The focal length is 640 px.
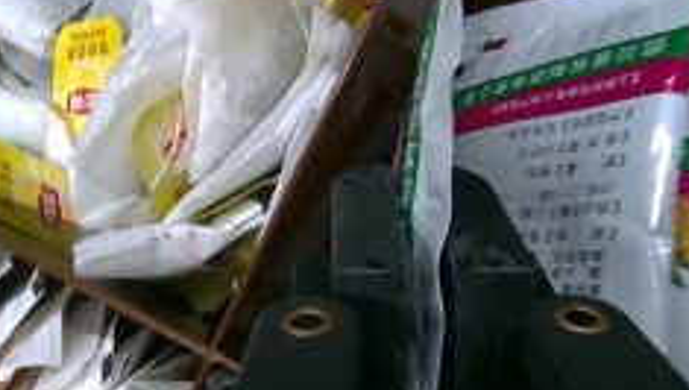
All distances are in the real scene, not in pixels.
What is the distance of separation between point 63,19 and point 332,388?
13.6 cm

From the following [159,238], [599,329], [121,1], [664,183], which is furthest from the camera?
[121,1]

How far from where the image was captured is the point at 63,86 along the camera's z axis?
152 mm

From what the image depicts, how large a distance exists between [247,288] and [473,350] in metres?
0.049

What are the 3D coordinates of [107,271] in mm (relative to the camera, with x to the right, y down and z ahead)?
(-45, 14, 122)

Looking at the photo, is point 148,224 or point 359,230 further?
point 148,224

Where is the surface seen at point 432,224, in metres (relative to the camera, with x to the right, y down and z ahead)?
(0.012, 0.004, 0.087)

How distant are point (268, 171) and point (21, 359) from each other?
0.208ft

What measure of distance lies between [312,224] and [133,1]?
0.068m

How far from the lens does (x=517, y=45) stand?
0.478ft

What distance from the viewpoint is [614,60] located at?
0.119 metres

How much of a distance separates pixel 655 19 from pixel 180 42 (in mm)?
93

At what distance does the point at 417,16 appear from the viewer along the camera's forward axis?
0.456 ft

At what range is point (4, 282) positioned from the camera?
15.3 cm

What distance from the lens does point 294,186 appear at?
11.7 cm

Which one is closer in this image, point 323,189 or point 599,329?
point 599,329

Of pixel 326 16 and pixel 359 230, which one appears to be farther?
pixel 326 16

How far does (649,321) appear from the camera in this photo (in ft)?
0.330

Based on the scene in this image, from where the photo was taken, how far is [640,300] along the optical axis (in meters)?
0.101

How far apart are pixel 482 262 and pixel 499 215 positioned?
0.013m

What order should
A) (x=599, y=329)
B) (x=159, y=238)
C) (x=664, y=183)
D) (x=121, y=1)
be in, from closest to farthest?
(x=599, y=329) → (x=664, y=183) → (x=159, y=238) → (x=121, y=1)

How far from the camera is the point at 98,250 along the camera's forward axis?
12.2 cm

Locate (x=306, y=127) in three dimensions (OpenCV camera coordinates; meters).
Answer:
(-0.007, -0.013, 0.123)
